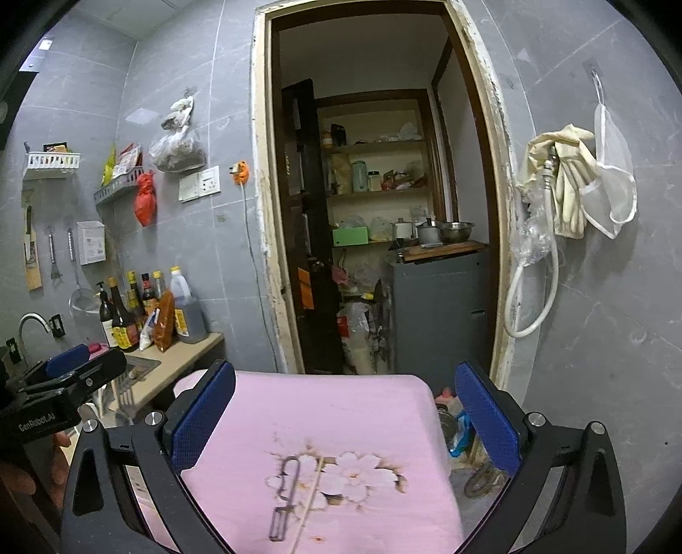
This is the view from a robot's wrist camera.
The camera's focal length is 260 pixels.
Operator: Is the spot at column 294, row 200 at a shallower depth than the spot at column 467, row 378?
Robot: No.
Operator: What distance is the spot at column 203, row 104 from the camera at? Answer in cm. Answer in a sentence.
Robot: The spot at column 203, row 104 sits 64.1 cm from the camera.
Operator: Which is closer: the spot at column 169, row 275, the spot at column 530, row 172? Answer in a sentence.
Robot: Measured from the camera, the closer of the spot at column 169, row 275 and the spot at column 530, row 172 is the spot at column 530, row 172.
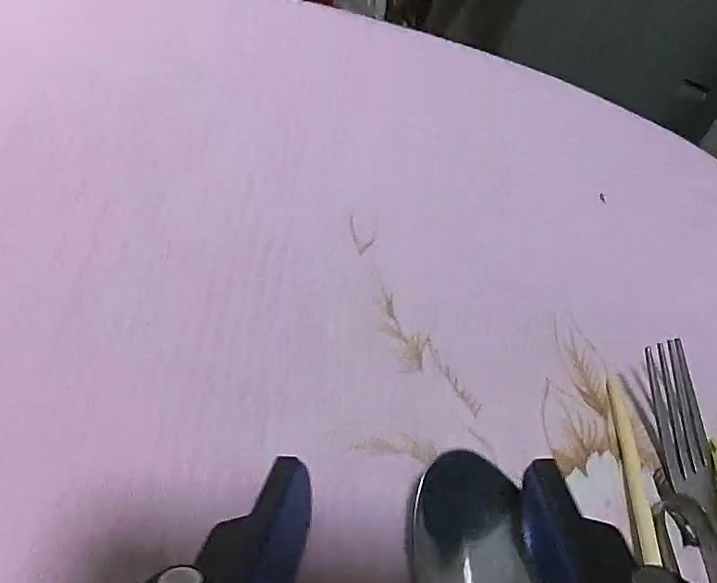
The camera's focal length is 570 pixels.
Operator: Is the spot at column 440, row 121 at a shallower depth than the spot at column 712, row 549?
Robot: No.
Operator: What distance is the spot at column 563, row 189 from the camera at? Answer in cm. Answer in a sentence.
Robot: The spot at column 563, row 189 sits 21.8 cm from the camera.
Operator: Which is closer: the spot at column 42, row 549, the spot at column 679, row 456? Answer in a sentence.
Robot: Measured from the camera, the closer of the spot at column 42, row 549 and the spot at column 679, row 456 is the spot at column 42, row 549.
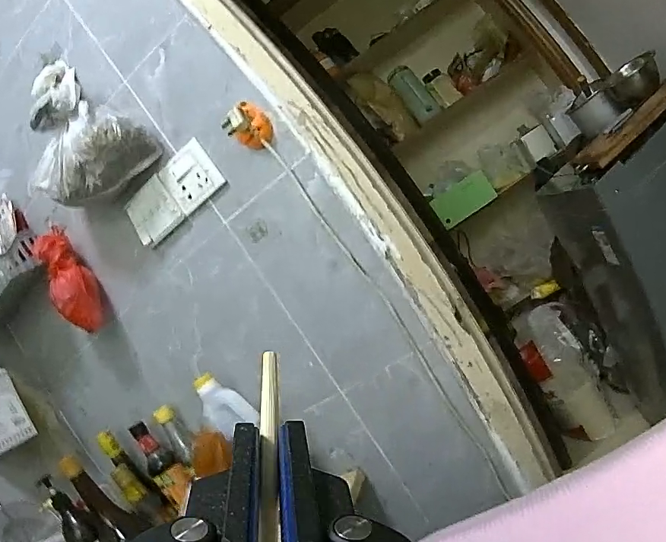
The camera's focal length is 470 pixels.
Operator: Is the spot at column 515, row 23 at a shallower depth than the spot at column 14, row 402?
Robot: No.
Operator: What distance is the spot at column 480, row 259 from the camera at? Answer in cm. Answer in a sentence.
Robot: The spot at column 480, row 259 sits 188.6 cm from the camera.
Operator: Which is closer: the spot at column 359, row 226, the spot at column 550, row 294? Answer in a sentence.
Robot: Measured from the camera, the closer of the spot at column 359, row 226 and the spot at column 550, row 294 is the spot at column 359, row 226.
